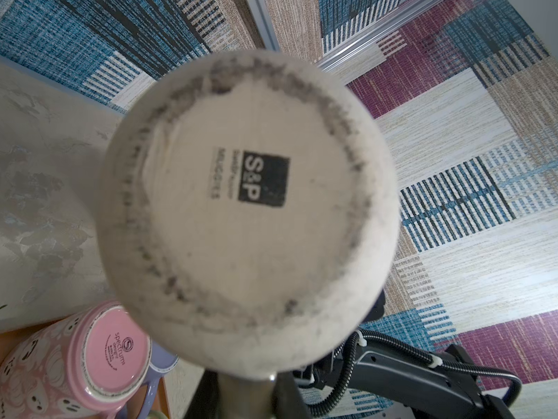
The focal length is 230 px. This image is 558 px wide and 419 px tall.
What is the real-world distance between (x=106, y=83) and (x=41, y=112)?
0.17m

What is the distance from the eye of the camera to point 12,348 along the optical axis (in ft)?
0.69

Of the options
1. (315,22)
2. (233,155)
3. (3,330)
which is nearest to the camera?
(233,155)

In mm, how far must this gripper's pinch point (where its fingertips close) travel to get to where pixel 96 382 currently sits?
185

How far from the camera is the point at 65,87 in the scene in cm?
39.2

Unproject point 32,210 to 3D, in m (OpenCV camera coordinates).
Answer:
(-0.328, 0.002, 0.270)

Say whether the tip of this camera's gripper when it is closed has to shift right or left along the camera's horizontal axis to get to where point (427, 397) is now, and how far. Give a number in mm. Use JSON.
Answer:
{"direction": "right", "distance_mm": 183}

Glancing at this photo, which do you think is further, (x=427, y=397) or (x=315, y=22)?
(x=315, y=22)

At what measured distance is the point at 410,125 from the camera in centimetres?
69.6

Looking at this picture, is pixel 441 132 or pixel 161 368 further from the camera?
pixel 441 132

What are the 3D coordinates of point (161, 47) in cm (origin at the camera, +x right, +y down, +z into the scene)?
(-24.5, -31.7, 45.1)

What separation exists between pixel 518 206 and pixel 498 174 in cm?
8.0

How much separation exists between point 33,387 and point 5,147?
0.28m

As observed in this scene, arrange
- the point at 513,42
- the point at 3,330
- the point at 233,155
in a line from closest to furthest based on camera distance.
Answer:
1. the point at 233,155
2. the point at 3,330
3. the point at 513,42

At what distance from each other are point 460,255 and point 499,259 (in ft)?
0.24

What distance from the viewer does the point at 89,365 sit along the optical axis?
0.589ft

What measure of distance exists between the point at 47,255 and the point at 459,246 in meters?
0.85

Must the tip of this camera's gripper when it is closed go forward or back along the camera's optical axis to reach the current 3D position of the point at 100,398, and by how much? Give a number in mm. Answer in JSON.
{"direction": "forward", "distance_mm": 85}

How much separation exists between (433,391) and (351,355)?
0.11 m

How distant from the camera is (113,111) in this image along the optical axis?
49.1 cm

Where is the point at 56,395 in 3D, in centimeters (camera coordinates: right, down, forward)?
(-17.9, 14.0, 16.9)

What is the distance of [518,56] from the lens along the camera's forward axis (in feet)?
2.11

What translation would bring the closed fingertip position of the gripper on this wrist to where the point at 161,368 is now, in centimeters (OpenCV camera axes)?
(-13.1, 13.3, 18.0)

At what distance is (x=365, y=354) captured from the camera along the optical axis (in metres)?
0.30

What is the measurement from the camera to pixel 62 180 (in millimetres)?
321

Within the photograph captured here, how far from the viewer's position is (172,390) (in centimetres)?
37.6

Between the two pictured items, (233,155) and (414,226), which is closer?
(233,155)
